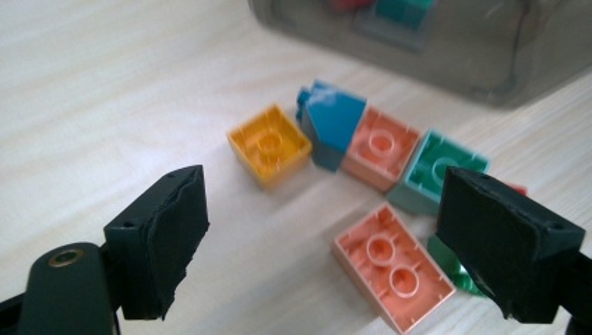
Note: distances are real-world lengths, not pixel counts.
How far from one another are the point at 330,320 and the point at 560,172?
160mm

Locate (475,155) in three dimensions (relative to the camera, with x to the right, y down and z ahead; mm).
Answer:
(85, -6, 142)

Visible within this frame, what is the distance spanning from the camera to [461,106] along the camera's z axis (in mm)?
191

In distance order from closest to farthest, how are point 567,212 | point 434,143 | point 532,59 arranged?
1. point 434,143
2. point 567,212
3. point 532,59

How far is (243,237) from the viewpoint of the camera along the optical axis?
15.9 cm

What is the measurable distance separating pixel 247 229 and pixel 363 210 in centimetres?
6.4

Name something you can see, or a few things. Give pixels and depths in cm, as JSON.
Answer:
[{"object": "long salmon brick", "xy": [393, 275], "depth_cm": 13.8}, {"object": "square salmon brick", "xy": [380, 147], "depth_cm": 16.0}, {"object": "orange brick", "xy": [270, 144], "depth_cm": 16.0}, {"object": "green brick", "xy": [437, 170], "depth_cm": 14.5}, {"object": "blue brick", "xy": [334, 119], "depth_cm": 15.0}, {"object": "bin", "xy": [453, 56], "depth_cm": 20.4}]

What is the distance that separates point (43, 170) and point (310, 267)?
0.158m

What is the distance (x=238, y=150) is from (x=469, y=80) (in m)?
0.157

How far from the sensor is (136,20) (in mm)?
209

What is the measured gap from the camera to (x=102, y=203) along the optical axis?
0.538 ft

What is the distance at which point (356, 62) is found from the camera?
0.201 m

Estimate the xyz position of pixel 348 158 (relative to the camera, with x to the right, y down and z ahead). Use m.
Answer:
(0.027, -0.005, 0.155)

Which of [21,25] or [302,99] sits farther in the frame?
[21,25]

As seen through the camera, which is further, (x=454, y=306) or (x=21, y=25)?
(x=21, y=25)

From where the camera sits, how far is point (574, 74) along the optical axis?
14.7 centimetres

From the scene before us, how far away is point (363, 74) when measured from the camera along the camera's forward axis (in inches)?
7.79

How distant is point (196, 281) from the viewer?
0.151 metres
